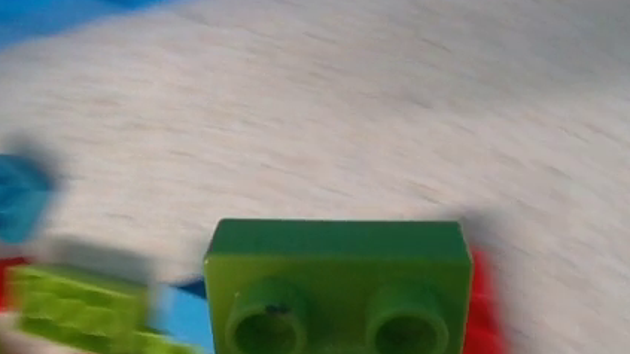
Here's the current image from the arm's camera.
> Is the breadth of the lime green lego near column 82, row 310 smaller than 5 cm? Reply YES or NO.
YES
